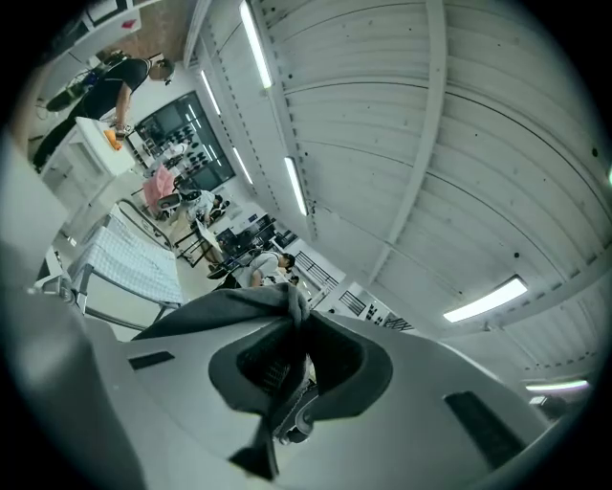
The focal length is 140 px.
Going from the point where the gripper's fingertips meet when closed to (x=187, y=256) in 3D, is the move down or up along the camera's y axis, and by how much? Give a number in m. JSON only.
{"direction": "down", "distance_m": 0.274}

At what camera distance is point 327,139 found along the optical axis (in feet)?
5.514

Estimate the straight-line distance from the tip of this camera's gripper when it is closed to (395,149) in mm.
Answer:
1683

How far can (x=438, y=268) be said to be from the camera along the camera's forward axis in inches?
60.47

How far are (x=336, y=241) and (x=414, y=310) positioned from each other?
7.898 ft

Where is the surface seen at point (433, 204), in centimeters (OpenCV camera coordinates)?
(130.7, -38.1, 117.7)

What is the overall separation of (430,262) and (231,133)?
5856 millimetres

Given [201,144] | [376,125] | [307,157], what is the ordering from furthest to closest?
[201,144] > [307,157] > [376,125]

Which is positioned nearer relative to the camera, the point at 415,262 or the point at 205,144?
the point at 415,262

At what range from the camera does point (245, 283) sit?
1.797 meters

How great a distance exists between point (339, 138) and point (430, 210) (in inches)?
53.01

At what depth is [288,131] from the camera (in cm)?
190.7

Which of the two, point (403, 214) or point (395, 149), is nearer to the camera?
point (395, 149)

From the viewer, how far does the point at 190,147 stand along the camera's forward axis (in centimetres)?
363.2

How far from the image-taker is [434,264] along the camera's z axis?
156.2cm

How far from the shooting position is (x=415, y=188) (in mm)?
1078

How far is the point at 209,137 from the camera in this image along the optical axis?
388.3cm

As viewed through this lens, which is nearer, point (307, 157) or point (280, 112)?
point (280, 112)

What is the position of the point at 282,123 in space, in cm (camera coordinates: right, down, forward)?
(-35.9, -173.8, 177.1)

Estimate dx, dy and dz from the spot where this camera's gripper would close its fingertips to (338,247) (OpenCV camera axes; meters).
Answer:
(0.790, 0.100, 3.455)

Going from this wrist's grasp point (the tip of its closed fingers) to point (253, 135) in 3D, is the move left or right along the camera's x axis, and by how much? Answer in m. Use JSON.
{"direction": "left", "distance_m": 1.285}

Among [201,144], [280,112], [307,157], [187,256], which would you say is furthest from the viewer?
[201,144]

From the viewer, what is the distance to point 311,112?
1522mm

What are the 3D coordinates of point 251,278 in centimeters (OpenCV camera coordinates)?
(-74.0, 48.7, 180.6)

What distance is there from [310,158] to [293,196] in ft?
4.908

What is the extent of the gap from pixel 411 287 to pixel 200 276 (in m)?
4.370

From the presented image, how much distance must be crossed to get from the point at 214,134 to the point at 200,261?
14.581ft
